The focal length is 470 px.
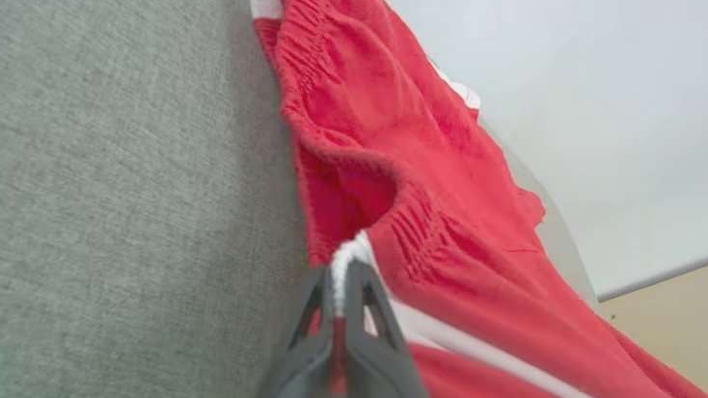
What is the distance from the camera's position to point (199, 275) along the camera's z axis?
142 millimetres

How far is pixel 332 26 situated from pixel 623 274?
1307mm

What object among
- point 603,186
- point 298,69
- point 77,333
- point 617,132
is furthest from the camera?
point 603,186

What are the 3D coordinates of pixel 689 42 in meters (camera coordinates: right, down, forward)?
(0.502, -0.233, 0.743)

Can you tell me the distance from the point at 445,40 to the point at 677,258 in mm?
962

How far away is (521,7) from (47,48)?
65.8cm

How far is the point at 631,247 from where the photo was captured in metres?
1.172

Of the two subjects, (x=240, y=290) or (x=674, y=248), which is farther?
(x=674, y=248)

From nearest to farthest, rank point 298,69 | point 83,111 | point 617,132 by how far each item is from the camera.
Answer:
1. point 83,111
2. point 298,69
3. point 617,132

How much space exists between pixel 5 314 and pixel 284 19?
16.1 cm

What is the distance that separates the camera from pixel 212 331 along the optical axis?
138mm

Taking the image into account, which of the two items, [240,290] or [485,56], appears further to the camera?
[485,56]

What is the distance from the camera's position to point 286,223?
18.1 cm

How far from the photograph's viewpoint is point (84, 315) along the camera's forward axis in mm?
113

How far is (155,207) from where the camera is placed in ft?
0.458

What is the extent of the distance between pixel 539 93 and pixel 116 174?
76.4 centimetres

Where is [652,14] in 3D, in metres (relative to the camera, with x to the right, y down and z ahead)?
(0.420, -0.258, 0.704)

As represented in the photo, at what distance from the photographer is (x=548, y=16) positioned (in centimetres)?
69.0

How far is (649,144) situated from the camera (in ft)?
2.955

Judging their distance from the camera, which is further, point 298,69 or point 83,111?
point 298,69

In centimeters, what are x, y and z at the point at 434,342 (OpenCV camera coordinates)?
(2.4, 4.3, 13.8)

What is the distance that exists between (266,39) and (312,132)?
6.0 centimetres

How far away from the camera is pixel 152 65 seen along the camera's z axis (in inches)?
6.37
